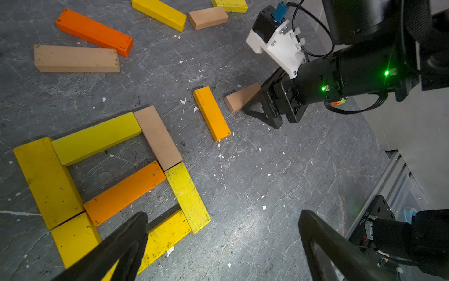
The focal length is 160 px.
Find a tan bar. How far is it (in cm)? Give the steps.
Location: (158, 137)
Endpoints: (142, 109), (173, 165)
Apparent size = √((173 - 142)² + (165 - 109)²) = 64 px
Physical size ≈ 8.8 cm
Depth = focal length × physical size / apparent size = 160 × 8.8 / 64 = 22.0 cm
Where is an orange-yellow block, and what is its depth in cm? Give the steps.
Location: (212, 113)
Endpoints: (199, 88), (223, 138)
Apparent size = √((223 - 199)² + (138 - 88)²) = 55 px
Physical size ≈ 9.0 cm
Depth = focal length × physical size / apparent size = 160 × 9.0 / 55 = 26.2 cm
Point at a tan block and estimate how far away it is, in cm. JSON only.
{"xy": [240, 97], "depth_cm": 30.4}
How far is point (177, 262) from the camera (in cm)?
20.6
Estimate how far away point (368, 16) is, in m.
0.146
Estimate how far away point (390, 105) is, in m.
0.485
